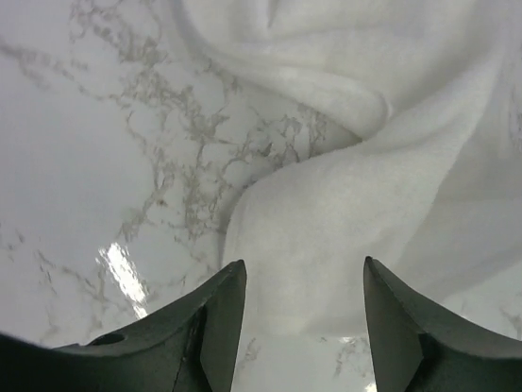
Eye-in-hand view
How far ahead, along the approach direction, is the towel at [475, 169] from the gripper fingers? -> Something like 198 mm.
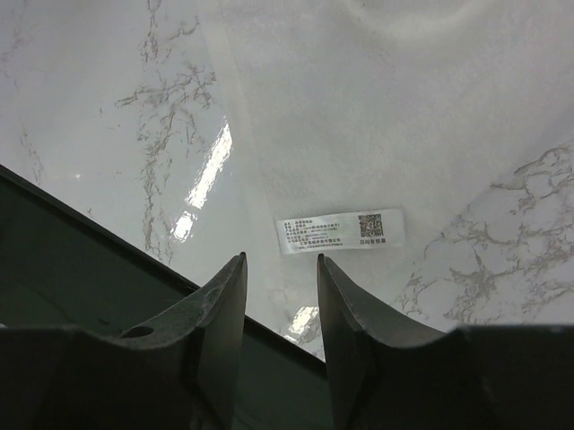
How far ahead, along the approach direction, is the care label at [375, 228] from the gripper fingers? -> Something like 72 mm.
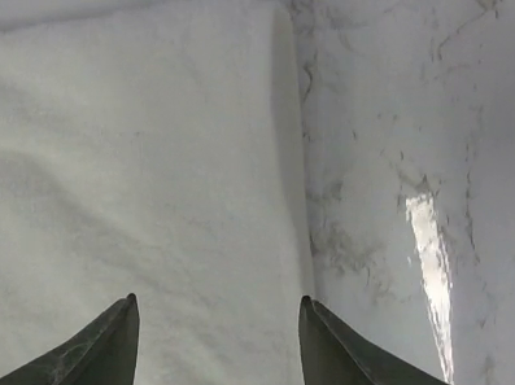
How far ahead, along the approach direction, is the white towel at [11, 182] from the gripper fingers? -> Something like 106 mm.
